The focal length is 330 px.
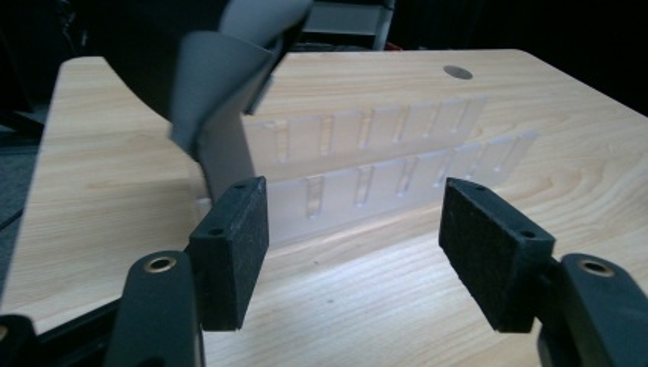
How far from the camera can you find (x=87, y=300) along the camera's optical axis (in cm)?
21.8

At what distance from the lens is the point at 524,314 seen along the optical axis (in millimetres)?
76

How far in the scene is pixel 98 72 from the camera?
457 millimetres

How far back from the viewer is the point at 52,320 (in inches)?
7.85

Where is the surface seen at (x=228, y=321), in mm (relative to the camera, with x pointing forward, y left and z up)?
(77, 22, -32)

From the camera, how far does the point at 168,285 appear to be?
61mm

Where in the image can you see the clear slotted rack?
(398, 164)

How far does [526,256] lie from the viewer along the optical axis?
7.2 centimetres

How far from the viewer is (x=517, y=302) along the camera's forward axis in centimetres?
7.5

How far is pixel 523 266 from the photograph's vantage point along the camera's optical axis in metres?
0.07
